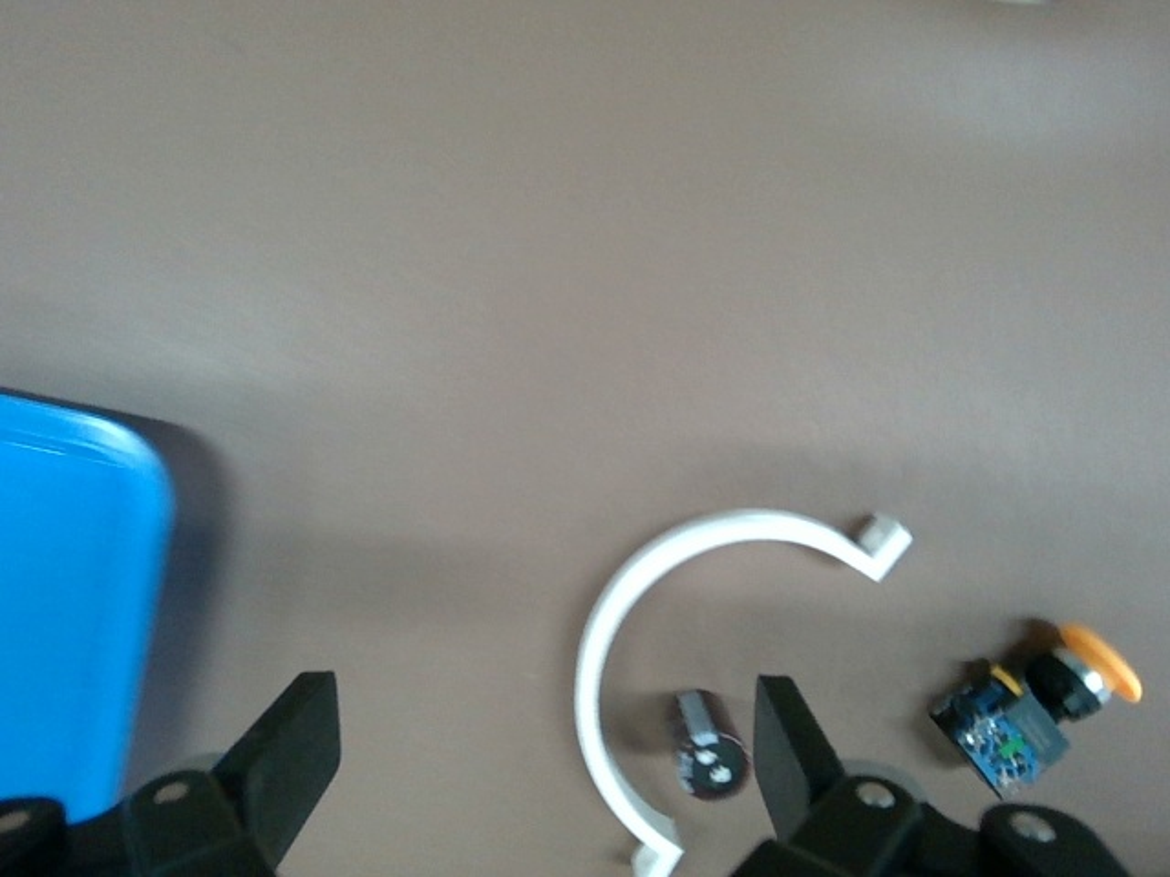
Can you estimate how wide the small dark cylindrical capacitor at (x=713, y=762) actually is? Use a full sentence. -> Measured across, the small dark cylindrical capacitor at (x=713, y=762) comes to 1.0 in.
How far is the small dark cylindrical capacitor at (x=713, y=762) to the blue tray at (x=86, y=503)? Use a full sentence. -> A straight line from the small dark cylindrical capacitor at (x=713, y=762) to the blue tray at (x=86, y=503) would be 11.8 in long.
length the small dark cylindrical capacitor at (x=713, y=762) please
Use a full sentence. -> The estimate for the length of the small dark cylindrical capacitor at (x=713, y=762) is 1.8 in.
